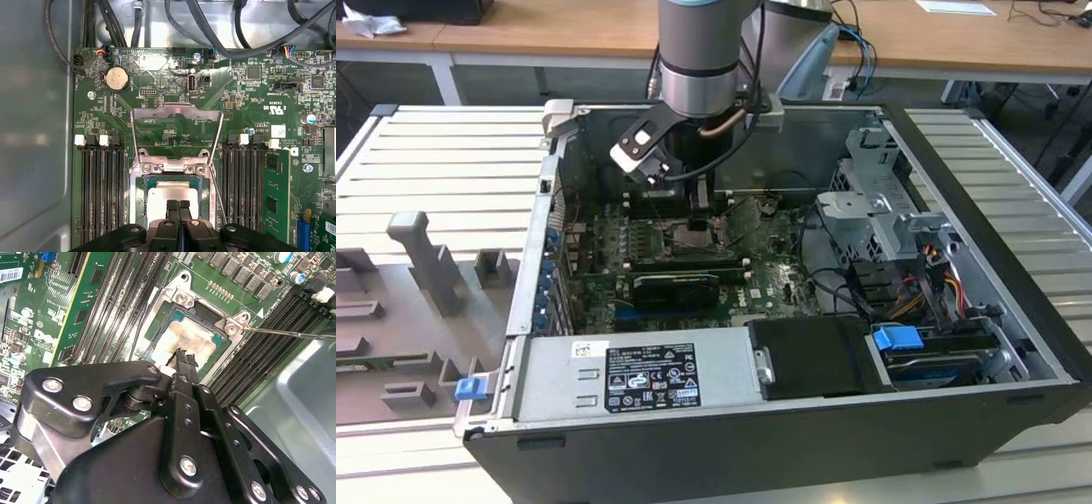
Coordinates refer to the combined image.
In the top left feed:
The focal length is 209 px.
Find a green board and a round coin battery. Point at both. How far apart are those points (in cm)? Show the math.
Green board: pixel (252, 94), depth ≈ 18.6 cm
Round coin battery: pixel (117, 79), depth ≈ 18.1 cm
Gap across the image ≈ 12.0 cm
Depth gap = 18.6 - 18.1 = 0.5 cm
Distance = √(gap across the image² + depth gap²) = √(12.0² + 0.5²) = 12.0 cm
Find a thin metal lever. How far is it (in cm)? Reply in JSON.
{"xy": [218, 194], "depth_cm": 18.3}
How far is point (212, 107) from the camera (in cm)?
18.6
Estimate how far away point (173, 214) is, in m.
0.13
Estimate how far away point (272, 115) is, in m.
0.19
